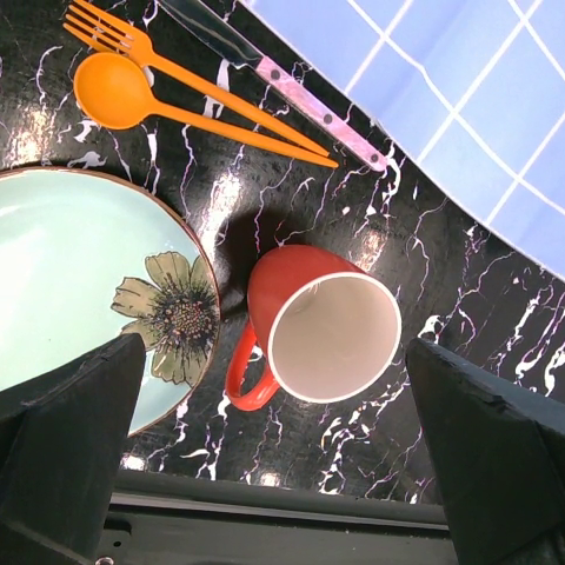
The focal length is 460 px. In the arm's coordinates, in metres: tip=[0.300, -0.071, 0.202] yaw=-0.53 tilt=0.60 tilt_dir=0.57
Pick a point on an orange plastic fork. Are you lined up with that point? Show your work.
Orange plastic fork: pixel (100, 30)
Going straight down, the gripper lands at: (197, 226)
Error right in the image ~ -0.052 m
Error up in the image ~ 0.118 m
Image right, in the arm's axes = (cos(yaw), sin(yaw)) = (cos(-0.53), sin(-0.53)) = (0.863, -0.506)
Image up, in the arm's axes = (-sin(yaw), cos(yaw)) = (0.506, 0.863)
Move = error right * image right + error up * image up = -0.052 * (0.863, -0.506) + 0.118 * (0.506, 0.863) = (0.015, 0.128) m
Goal = tip + move = (0.300, -0.071) + (0.015, 0.128) = (0.315, 0.057) m
Length of the move = sqrt(0.015**2 + 0.128**2) = 0.129 m
Lined up (within 0.02 m)? 0.129 >= 0.02, so no
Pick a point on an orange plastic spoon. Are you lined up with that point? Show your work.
Orange plastic spoon: pixel (111, 87)
Going straight down, the gripper lands at: (197, 226)
Error right in the image ~ -0.048 m
Error up in the image ~ 0.086 m
Image right, in the arm's axes = (cos(yaw), sin(yaw)) = (cos(-0.53), sin(-0.53)) = (0.863, -0.506)
Image up, in the arm's axes = (-sin(yaw), cos(yaw)) = (0.506, 0.863)
Move = error right * image right + error up * image up = -0.048 * (0.863, -0.506) + 0.086 * (0.506, 0.863) = (0.002, 0.099) m
Goal = tip + move = (0.300, -0.071) + (0.002, 0.099) = (0.302, 0.028) m
Length of the move = sqrt(0.002**2 + 0.099**2) = 0.099 m
Lined up (within 0.02 m)? 0.099 >= 0.02, so no
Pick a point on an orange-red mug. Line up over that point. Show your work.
Orange-red mug: pixel (323, 324)
Going straight down, the gripper lands at: (197, 226)
Error right in the image ~ 0.082 m
Error up in the image ~ -0.068 m
Image right, in the arm's axes = (cos(yaw), sin(yaw)) = (cos(-0.53), sin(-0.53)) = (0.863, -0.506)
Image up, in the arm's axes = (-sin(yaw), cos(yaw)) = (0.506, 0.863)
Move = error right * image right + error up * image up = 0.082 * (0.863, -0.506) + (-0.068) * (0.506, 0.863) = (0.036, -0.100) m
Goal = tip + move = (0.300, -0.071) + (0.036, -0.100) = (0.336, -0.171) m
Length of the move = sqrt(0.036**2 + (-0.100)**2) = 0.106 m
Lined up already (within 0.02 m)? 0.106 >= 0.02, so no
